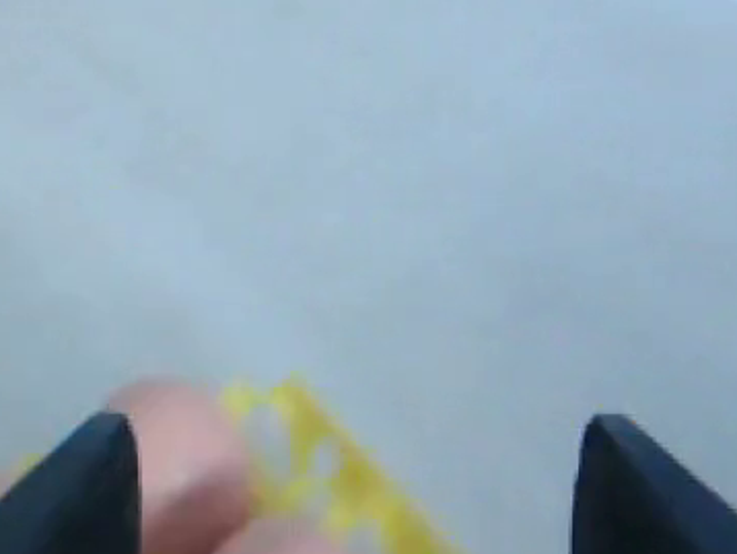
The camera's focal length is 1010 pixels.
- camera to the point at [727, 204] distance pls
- 45.6 cm
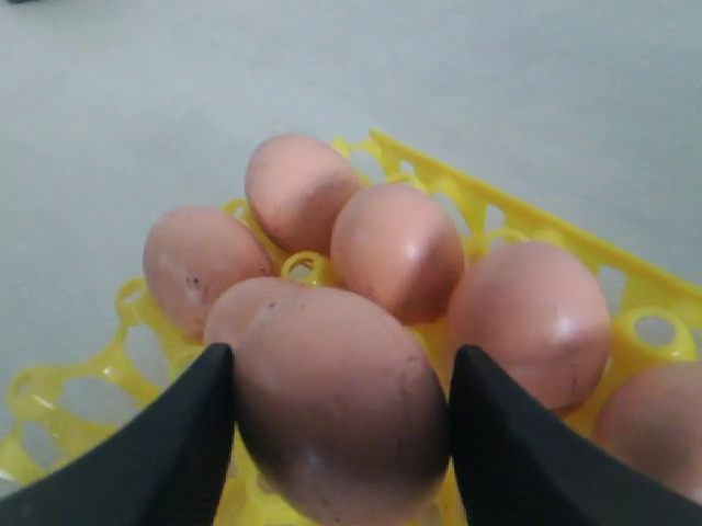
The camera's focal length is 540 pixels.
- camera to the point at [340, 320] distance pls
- 10.5 cm
